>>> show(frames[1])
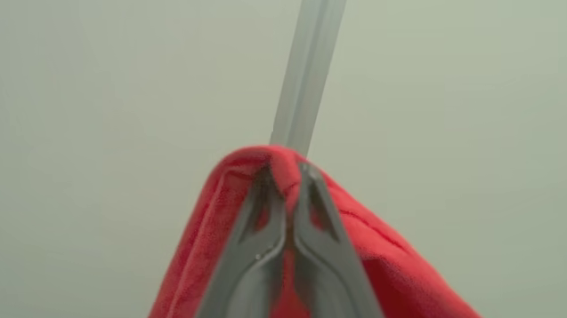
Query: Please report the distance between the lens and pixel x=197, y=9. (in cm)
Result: 39.9
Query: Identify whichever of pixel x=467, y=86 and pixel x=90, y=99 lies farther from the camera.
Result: pixel x=467, y=86
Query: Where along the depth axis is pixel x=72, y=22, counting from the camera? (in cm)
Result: 36.2
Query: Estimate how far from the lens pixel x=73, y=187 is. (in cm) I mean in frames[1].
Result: 42.0
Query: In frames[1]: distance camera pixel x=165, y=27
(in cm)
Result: 39.2
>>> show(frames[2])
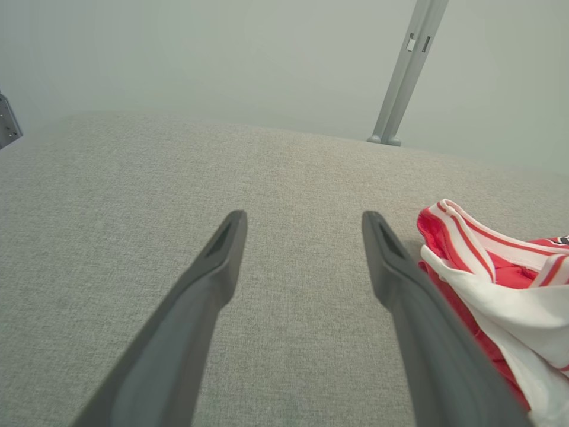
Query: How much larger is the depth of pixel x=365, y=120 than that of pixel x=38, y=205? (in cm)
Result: 49.2
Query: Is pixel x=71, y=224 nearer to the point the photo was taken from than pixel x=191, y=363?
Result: no
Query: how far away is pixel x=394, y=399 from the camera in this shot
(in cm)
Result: 18.0
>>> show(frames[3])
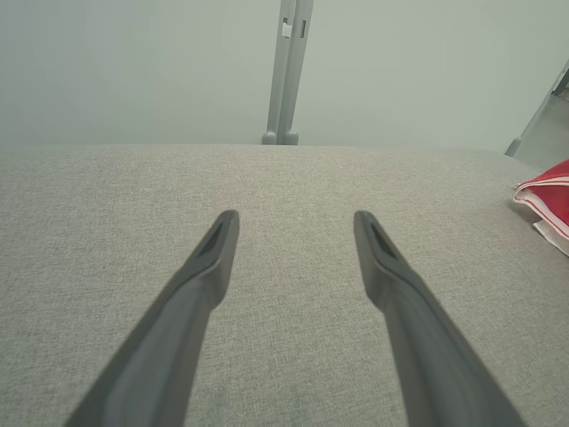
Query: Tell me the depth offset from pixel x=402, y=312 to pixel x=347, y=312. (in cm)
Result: 14.3
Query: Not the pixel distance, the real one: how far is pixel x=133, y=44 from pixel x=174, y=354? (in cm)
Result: 62.0
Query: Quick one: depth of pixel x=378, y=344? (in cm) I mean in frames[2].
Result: 20.3
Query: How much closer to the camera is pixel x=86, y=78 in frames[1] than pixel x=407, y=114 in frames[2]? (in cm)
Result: 35.5
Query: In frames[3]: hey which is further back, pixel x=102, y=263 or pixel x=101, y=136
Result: pixel x=101, y=136
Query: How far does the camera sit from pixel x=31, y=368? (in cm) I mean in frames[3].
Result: 15.8
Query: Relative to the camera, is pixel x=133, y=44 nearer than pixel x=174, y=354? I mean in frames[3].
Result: no
